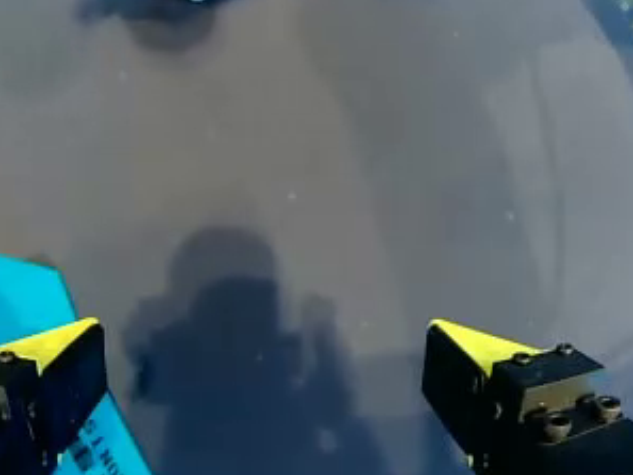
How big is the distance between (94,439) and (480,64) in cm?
39.4

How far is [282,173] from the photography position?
0.308 m

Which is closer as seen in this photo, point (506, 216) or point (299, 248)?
point (299, 248)

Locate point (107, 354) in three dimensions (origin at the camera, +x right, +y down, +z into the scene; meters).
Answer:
(-0.135, 0.083, 0.271)

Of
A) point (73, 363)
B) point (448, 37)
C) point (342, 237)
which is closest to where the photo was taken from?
point (73, 363)

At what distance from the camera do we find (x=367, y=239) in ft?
1.020

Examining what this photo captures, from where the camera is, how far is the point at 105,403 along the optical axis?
9.87 inches

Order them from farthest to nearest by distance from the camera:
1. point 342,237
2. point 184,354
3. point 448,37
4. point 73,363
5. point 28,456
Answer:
point 448,37, point 342,237, point 184,354, point 73,363, point 28,456

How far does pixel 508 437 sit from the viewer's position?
7.2cm

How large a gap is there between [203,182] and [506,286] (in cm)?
23.6

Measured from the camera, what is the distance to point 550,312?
32.7 centimetres

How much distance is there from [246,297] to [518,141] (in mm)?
249

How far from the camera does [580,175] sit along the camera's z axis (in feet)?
1.151

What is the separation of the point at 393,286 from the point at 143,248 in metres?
0.171

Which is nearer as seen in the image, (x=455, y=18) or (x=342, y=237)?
(x=342, y=237)

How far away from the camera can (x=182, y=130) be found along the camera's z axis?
0.988 ft

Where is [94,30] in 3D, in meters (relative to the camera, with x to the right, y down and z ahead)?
(-0.177, -0.161, 0.301)

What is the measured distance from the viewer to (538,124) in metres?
0.351

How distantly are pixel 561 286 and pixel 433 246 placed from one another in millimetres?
124

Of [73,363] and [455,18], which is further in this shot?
[455,18]

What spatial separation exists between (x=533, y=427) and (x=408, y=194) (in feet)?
0.868

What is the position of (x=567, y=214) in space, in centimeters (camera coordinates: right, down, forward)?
(21.5, -1.1, 34.3)

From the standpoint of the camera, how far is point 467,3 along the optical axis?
360mm
